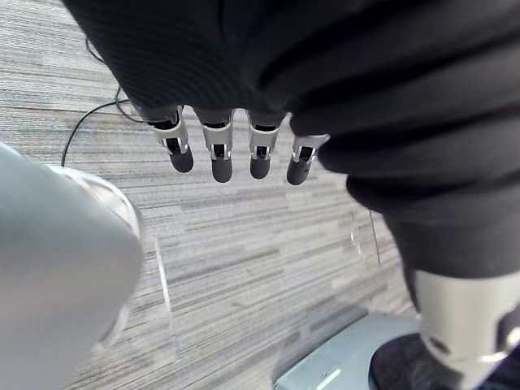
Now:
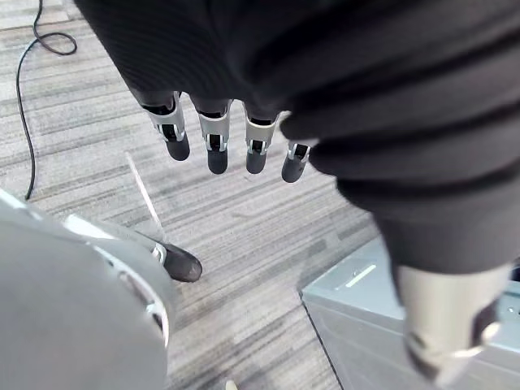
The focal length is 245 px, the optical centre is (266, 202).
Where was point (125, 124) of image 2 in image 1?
[161, 214]
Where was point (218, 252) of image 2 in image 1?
[214, 339]
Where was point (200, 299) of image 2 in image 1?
[189, 385]
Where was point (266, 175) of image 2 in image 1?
[264, 268]
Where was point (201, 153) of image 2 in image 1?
[218, 245]
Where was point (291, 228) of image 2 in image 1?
[275, 319]
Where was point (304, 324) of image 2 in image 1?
out of view
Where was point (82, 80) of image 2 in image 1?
[133, 165]
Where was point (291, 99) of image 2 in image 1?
on the gripper
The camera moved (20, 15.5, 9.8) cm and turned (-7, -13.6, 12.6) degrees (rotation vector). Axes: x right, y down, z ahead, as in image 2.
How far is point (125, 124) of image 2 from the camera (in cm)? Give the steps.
Same point in image 1: (161, 214)
Lens distortion: small
Corrected for the turn = (161, 214) rotated by (7, 13.6, -12.6) degrees = (226, 199)
Shift in x = 226 - 125 = 101 px
Pixels from centre = 226 - 266 = -40 px
Depth = (focal length * move right - pixels from centre * move ahead) / shift = (245 * 20 - (-40) * 9.8) / 101 = (4900 - (-392)) / 101 = 5292 / 101 = 52.4 cm
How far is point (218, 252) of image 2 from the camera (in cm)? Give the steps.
Same point in image 1: (214, 339)
Lens distortion: small
Corrected for the turn = (214, 339) rotated by (7, 13.6, -12.6) degrees = (300, 303)
Shift in x = 300 - 218 = 82 px
Pixels from centre = 300 - 266 = 34 px
Depth = (focal length * move right - pixels from centre * move ahead) / shift = (245 * 20 - 34 * 9.8) / 82 = (4900 - 333.2) / 82 = 4566.8 / 82 = 55.7 cm
